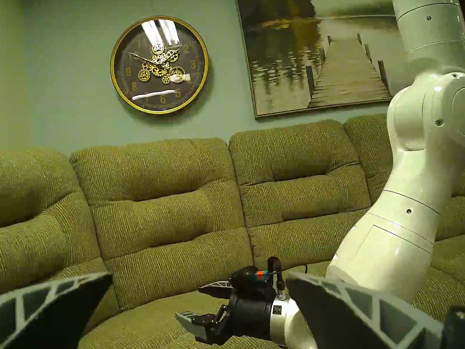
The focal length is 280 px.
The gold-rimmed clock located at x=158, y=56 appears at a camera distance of one hundred sixty-five centimetres.
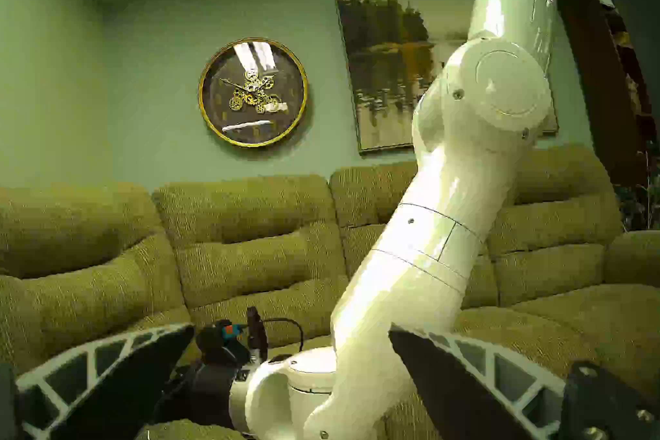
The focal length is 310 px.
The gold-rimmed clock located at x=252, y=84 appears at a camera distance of one hundred sixty-six centimetres.
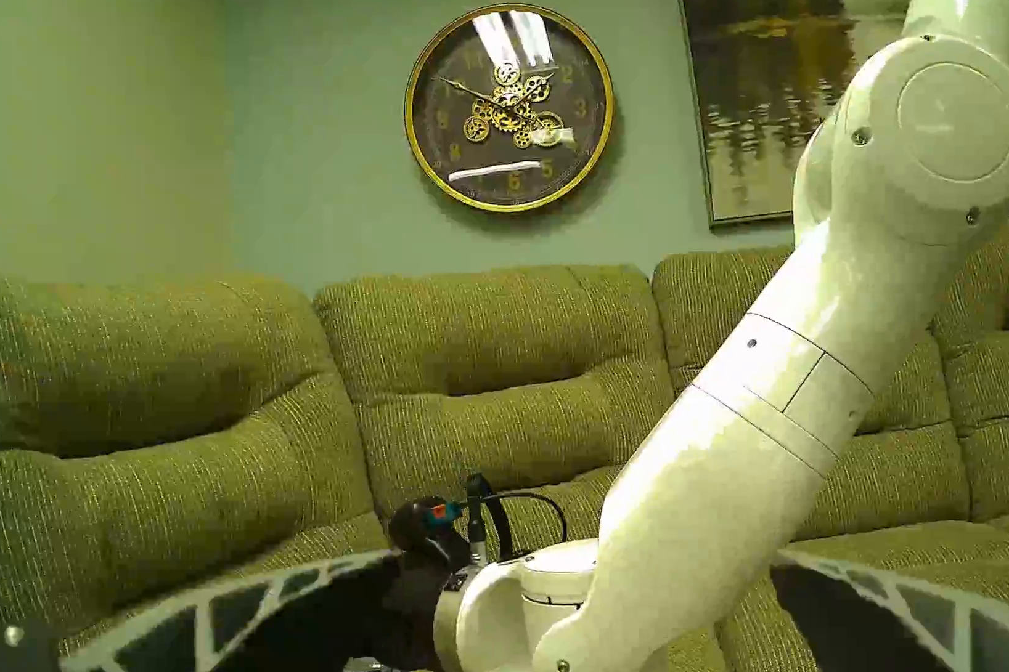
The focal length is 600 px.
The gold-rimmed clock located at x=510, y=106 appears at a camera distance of one hundred sixty-six centimetres.
